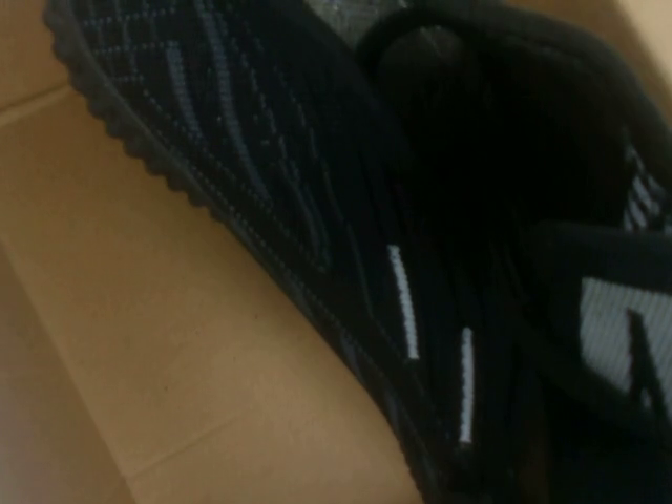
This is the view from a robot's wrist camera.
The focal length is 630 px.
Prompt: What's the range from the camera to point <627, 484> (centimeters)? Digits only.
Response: 6.5

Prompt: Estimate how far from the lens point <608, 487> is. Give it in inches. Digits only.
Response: 2.5

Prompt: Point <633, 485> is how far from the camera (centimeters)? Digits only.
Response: 6.5

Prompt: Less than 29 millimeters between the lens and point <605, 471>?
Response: no

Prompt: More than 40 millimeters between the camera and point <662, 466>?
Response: yes

